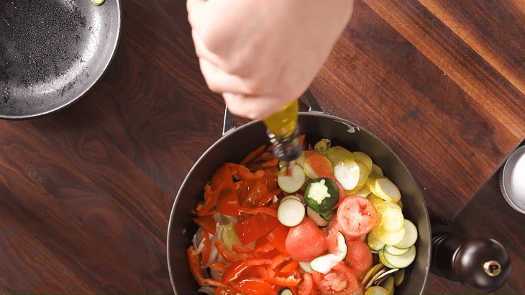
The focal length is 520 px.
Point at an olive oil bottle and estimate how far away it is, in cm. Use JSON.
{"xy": [285, 133], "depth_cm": 45.0}
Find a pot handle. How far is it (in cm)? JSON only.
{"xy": [305, 96], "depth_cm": 57.1}
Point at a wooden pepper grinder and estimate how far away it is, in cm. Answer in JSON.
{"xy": [471, 261], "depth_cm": 51.6}
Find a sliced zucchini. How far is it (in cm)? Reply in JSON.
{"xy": [330, 257], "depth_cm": 58.4}
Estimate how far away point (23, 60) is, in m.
0.639
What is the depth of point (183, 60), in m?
0.641
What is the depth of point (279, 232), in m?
0.611
